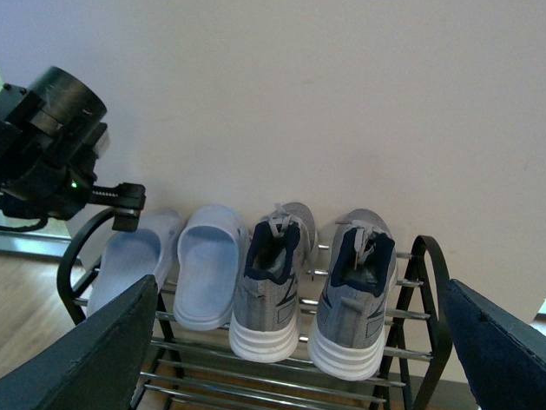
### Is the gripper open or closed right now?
The gripper is open, with its two dark fingers spread wide apart.

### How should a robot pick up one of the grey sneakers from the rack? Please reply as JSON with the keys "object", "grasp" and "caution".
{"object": "grey sneaker", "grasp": "pinch the upper rim at the ankle opening and lift it upward off the bars", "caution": "avoid bumping the neighbouring shoes or catching the metal bars"}

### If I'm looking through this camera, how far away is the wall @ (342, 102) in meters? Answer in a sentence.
The camera sees the wall @ (342, 102) at a depth of 0.490m.

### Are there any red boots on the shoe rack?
No, no red boots.

